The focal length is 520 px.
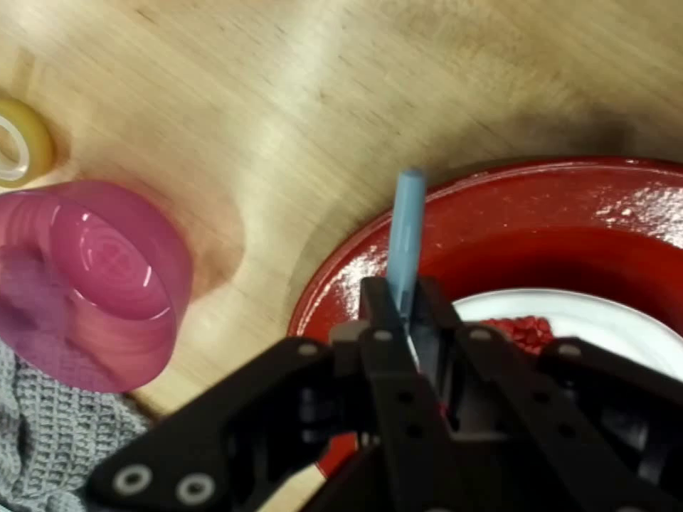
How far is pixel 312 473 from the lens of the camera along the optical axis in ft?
1.12

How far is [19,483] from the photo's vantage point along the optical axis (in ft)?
1.12

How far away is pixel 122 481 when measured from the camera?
7.9 centimetres

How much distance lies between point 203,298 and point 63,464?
169 mm

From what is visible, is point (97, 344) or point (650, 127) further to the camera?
point (97, 344)

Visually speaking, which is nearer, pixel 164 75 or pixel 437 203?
pixel 437 203

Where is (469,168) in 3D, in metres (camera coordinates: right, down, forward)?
(0.054, -0.038, 0.227)

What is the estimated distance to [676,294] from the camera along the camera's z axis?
228mm

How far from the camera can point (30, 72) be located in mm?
248

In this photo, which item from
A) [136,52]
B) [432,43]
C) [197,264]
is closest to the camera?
[432,43]

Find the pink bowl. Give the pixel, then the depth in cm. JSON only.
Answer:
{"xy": [159, 235], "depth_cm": 25.3}

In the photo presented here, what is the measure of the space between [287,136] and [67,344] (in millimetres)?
186

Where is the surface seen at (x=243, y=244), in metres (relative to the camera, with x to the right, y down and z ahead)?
(-0.051, -0.006, 0.268)

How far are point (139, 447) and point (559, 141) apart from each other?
193 millimetres

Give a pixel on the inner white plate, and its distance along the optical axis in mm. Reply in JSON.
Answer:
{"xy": [621, 338], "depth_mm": 237}

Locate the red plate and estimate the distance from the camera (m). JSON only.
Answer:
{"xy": [565, 203], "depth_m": 0.208}

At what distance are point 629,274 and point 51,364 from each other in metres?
0.29

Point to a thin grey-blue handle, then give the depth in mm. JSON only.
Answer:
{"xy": [406, 227], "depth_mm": 153}

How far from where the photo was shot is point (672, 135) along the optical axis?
20.6cm

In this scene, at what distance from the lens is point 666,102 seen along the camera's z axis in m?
0.20

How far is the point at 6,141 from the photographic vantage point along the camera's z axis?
26.9 centimetres
